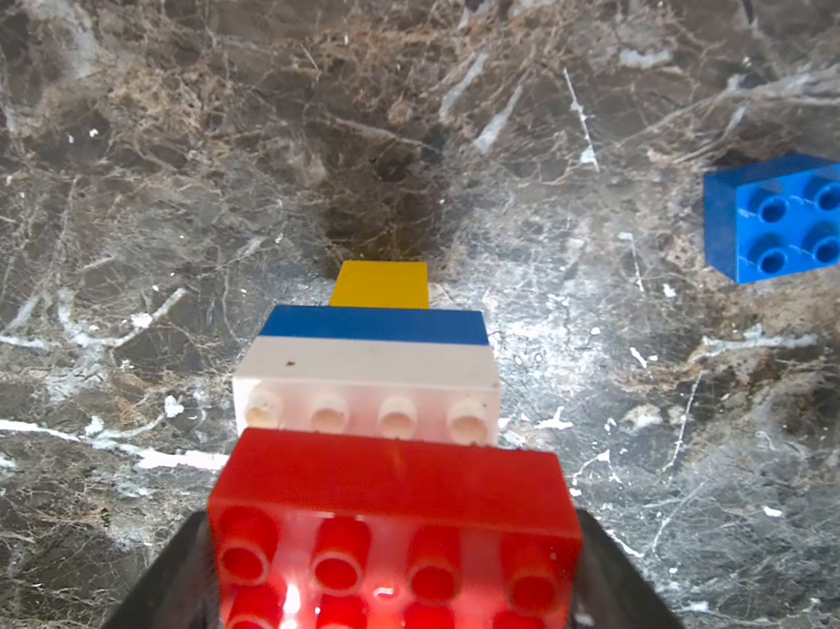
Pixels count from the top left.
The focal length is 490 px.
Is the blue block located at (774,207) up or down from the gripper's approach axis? up
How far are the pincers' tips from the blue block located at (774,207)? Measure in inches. 5.8 in
